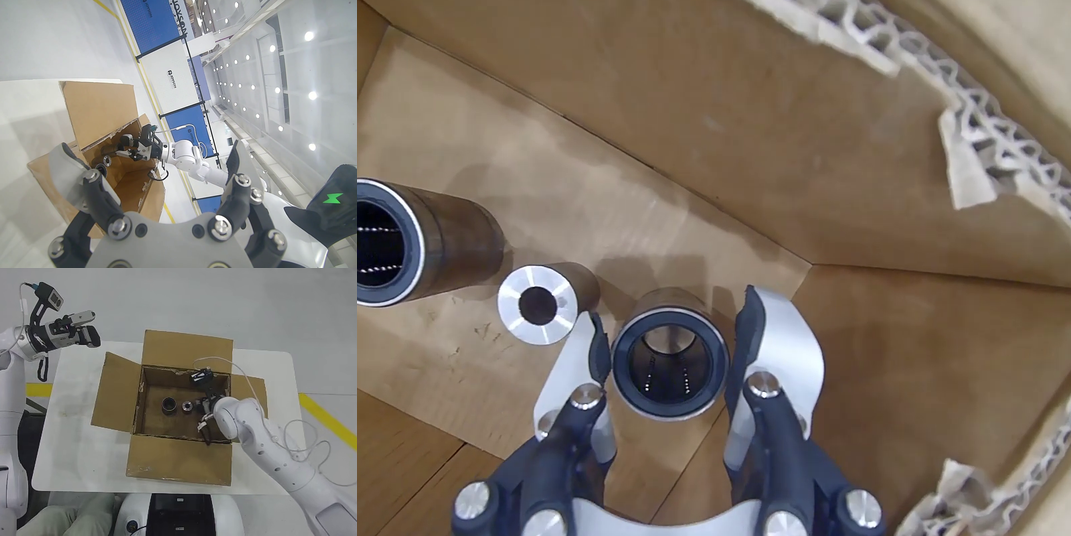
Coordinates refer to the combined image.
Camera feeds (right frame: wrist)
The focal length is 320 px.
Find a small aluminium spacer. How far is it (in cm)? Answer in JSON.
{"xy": [537, 304], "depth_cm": 15.7}
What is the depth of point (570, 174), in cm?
18.4
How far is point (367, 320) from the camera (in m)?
0.20
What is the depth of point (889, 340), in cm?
11.3
